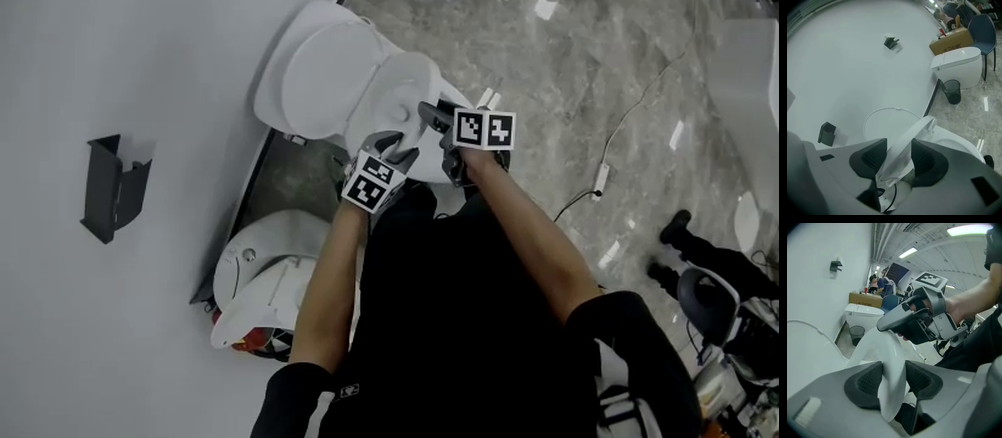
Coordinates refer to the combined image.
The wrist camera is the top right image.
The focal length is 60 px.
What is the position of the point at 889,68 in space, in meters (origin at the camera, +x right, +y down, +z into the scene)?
(-0.055, -0.408, 0.596)

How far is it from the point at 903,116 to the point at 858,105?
15.71 inches

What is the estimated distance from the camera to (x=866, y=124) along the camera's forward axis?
326mm

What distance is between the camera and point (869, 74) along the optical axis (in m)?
0.52

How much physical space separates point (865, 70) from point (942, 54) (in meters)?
1.06

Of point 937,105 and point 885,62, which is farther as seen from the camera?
point 937,105

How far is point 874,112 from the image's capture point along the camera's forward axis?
0.34 meters

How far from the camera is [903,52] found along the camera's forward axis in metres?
0.64

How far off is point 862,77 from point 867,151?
1.958 ft

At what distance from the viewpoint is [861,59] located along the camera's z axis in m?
0.47

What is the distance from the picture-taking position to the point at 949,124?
23.82 inches

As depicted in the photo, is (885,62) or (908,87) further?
(908,87)

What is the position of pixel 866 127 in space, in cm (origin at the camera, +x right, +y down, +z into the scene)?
(-15.2, 10.9, 32.6)

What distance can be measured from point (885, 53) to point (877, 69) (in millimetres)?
214

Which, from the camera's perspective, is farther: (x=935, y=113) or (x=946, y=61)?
(x=935, y=113)

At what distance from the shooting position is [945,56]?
0.55 m

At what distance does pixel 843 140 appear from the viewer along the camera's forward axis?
1.542 ft

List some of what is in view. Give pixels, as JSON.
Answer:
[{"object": "white ceramic toilet", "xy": [959, 147]}]
